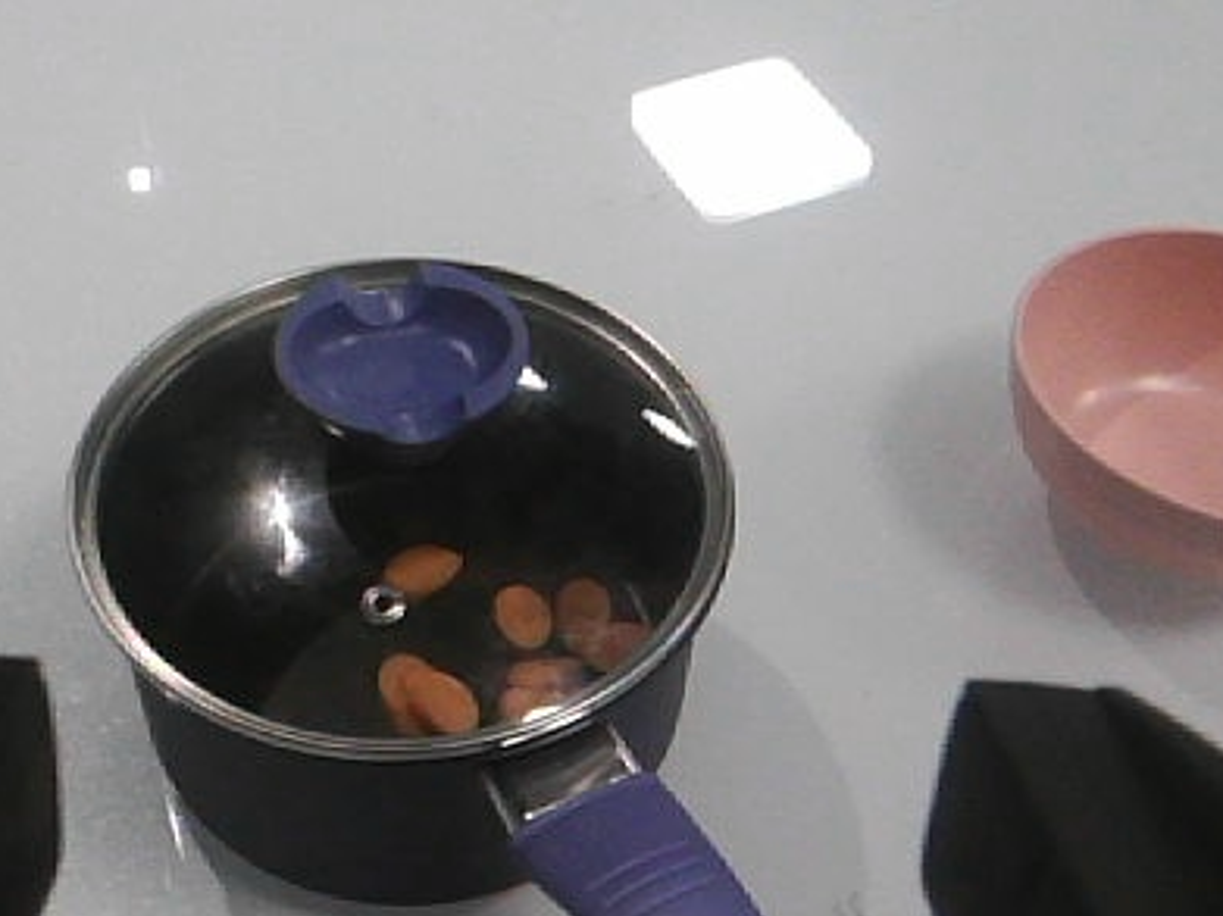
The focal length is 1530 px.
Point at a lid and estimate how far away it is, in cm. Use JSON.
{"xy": [401, 508], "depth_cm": 47.2}
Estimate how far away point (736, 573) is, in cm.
48.9
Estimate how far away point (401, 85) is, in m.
0.680
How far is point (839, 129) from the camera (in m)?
0.660
